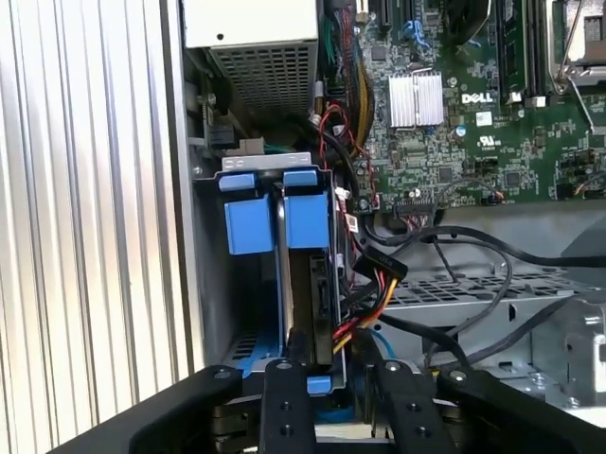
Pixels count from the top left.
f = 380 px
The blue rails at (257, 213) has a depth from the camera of 186 millimeters.
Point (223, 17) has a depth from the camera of 173 millimeters.
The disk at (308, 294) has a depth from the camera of 194 millimeters.
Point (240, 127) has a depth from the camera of 252 millimeters.
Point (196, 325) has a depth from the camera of 180 millimeters.
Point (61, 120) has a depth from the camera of 340 millimeters.
